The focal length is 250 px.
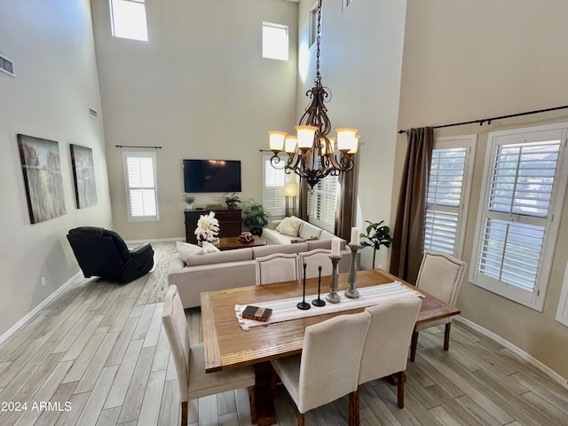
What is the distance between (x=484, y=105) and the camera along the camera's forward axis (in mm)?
2658

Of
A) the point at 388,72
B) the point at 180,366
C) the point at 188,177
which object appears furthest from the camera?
the point at 188,177

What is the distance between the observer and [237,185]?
6762 millimetres

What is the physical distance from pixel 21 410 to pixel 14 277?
5.14 feet

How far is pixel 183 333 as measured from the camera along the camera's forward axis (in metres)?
1.68

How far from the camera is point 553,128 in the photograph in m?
2.15

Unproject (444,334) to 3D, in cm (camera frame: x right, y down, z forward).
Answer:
(171, 129, 270)

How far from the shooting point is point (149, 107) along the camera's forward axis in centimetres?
593

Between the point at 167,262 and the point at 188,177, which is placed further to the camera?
the point at 188,177

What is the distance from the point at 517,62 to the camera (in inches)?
92.7

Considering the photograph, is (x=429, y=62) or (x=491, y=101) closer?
(x=491, y=101)

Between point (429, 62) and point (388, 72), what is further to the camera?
point (388, 72)

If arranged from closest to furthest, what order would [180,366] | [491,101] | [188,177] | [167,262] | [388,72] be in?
[180,366]
[491,101]
[388,72]
[167,262]
[188,177]

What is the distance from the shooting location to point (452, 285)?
2316mm

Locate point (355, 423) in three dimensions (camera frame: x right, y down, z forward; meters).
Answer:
(0.48, 1.41, 1.69)

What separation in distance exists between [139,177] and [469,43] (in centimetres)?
648

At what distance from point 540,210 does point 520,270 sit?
588 millimetres

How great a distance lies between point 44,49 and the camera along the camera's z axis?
3.48 metres

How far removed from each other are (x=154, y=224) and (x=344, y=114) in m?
5.13

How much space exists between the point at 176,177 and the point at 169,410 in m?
5.37

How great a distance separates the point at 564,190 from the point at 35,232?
5521 mm

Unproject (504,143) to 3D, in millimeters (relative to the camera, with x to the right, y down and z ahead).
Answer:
(2174, -687, 2502)

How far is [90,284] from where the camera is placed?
13.0 ft
